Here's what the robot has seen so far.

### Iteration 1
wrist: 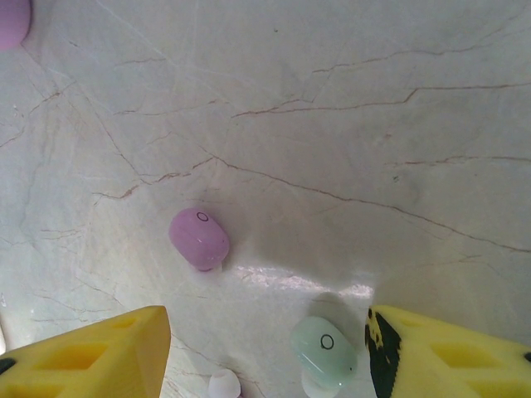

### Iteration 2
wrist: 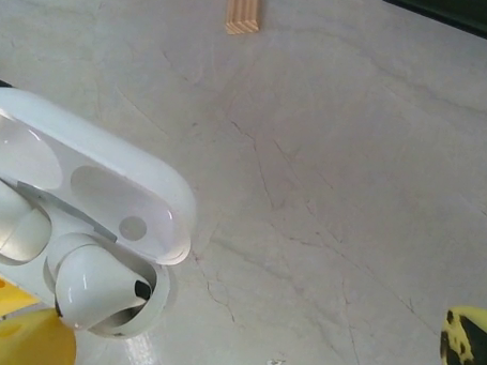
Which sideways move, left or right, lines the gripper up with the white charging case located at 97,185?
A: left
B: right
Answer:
A
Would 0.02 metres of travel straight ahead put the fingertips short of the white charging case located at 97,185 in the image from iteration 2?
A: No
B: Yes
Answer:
A
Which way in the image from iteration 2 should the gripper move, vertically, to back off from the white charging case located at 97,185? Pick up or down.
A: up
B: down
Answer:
B
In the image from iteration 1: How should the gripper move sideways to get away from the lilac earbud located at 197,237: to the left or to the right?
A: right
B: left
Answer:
A
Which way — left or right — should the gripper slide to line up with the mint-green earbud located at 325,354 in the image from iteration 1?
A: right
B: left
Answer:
A
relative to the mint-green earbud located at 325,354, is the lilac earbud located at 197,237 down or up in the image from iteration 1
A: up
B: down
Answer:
A
